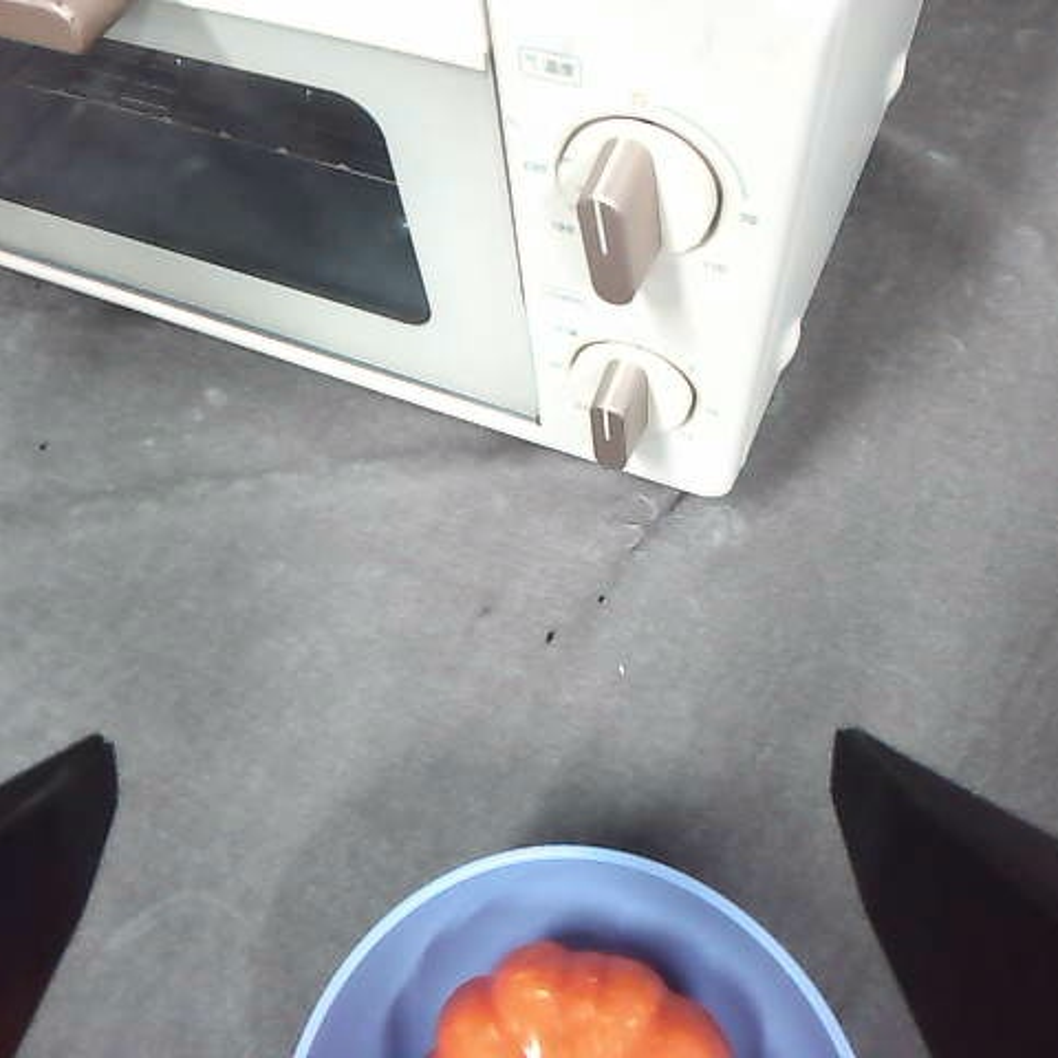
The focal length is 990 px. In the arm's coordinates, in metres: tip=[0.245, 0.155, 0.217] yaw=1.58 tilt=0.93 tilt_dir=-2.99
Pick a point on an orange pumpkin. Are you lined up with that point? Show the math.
Orange pumpkin: pixel (556, 1001)
Going straight down, the gripper lands at: (581, 945)
Error right in the image ≈ -0.006 m
Error up in the image ≈ -0.013 m
Image right, in the arm's axes = (cos(yaw), sin(yaw)) = (cos(1.58), sin(1.58)) = (-0.009, 1.000)
Image up, in the arm's axes = (-sin(yaw), cos(yaw)) = (-1.000, -0.009)
Move = error right × image right + error up × image up = -0.006 × (-0.009, 1.000) + (-0.013) × (-1.000, -0.009) = (0.013, -0.006) m
Target = tip + move = (0.245, 0.155) + (0.013, -0.006) = (0.258, 0.149) m
Length of the move = √(0.013² + (-0.006)²) = 0.014 m
Lined up (within 0.02 m)? 0.014 < 0.02, so yes
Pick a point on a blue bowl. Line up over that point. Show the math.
Blue bowl: pixel (585, 898)
Going straight down, the gripper lands at: (581, 945)
Error right in the image ≈ 0.000 m
Error up in the image ≈ 0.014 m
Image right, in the arm's axes = (cos(yaw), sin(yaw)) = (cos(1.58), sin(1.58)) = (-0.009, 1.000)
Image up, in the arm's axes = (-sin(yaw), cos(yaw)) = (-1.000, -0.009)
Move = error right × image right + error up × image up = 0.000 × (-0.009, 1.000) + 0.014 × (-1.000, -0.009) = (-0.014, 0.000) m
Target = tip + move = (0.245, 0.155) + (-0.014, 0.000) = (0.231, 0.155) m
Length of the move = √((-0.014)² + 0.000²) = 0.014 m
Lined up to begin with (within 0.02 m)? 0.014 < 0.02, so yes
